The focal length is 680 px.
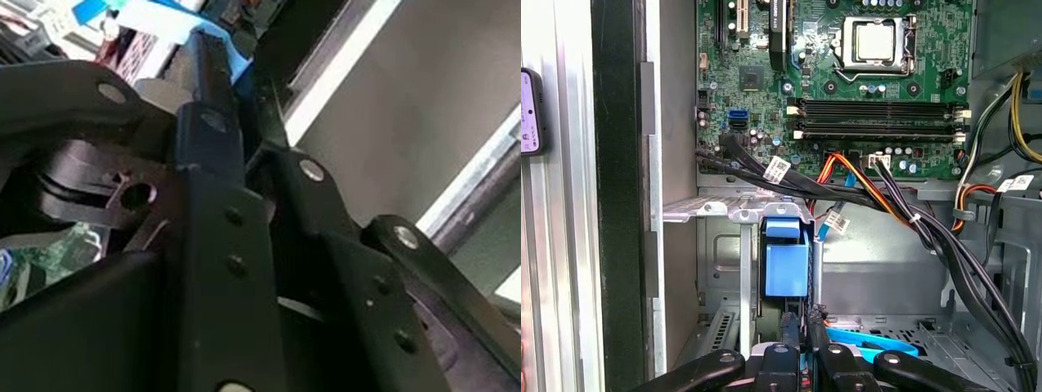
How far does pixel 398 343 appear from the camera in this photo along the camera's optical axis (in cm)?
9.0

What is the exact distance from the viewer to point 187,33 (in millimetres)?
159

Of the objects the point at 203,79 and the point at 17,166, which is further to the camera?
the point at 203,79

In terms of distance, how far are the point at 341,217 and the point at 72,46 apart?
0.565 feet

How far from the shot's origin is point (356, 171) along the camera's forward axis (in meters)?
0.263

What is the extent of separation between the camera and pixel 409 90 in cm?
25.1

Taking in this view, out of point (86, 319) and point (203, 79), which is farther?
point (203, 79)

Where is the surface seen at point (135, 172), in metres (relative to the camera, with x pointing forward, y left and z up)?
(0.111, 0.021, 0.004)

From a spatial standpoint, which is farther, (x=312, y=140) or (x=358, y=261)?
(x=312, y=140)

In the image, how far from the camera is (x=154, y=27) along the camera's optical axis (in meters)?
0.160

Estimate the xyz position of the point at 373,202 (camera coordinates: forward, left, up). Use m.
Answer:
(0.243, -0.039, -0.002)

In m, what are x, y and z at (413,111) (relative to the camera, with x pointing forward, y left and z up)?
(0.243, -0.053, 0.030)

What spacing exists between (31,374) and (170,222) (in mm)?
32

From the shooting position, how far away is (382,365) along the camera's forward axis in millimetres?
82

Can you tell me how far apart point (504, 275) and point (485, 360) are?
0.083 meters

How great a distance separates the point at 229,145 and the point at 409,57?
0.536 ft

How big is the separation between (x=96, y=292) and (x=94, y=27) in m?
0.192

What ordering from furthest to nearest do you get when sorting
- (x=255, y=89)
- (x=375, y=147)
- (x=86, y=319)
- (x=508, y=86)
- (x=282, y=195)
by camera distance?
1. (x=375, y=147)
2. (x=508, y=86)
3. (x=255, y=89)
4. (x=282, y=195)
5. (x=86, y=319)

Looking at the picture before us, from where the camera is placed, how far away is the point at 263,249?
0.090 m

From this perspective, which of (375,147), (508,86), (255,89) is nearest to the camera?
(255,89)

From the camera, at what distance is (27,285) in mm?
308

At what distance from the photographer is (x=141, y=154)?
11.3 centimetres

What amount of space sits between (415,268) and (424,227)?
0.066 m
